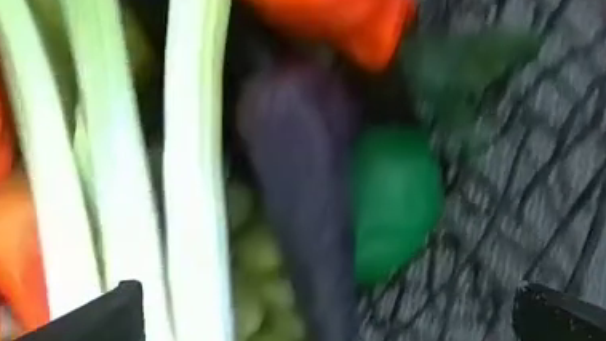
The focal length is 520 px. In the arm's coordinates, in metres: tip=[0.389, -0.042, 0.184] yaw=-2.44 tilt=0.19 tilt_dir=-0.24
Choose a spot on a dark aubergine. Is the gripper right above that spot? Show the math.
Dark aubergine: pixel (315, 176)
Spot straight below the gripper: (344, 216)
Gap right in the image: about -0.011 m
Gap up in the image: about 0.015 m
Image right, in the arm's axes = (cos(yaw), sin(yaw)) = (cos(-2.44), sin(-2.44)) = (-0.764, -0.645)
Image up, in the arm's axes = (-sin(yaw), cos(yaw)) = (0.645, -0.764)
Move = gap right * image right + gap up * image up = -0.011 * (-0.764, -0.645) + 0.015 * (0.645, -0.764) = (0.018, -0.004) m
New position = tip + move = (0.389, -0.042) + (0.018, -0.004) = (0.407, -0.046) m
Length of the move = sqrt(0.018^2 + (-0.004)^2) = 0.018 m
Lined up (within 0.02 m)? 0.018 < 0.02, so yes
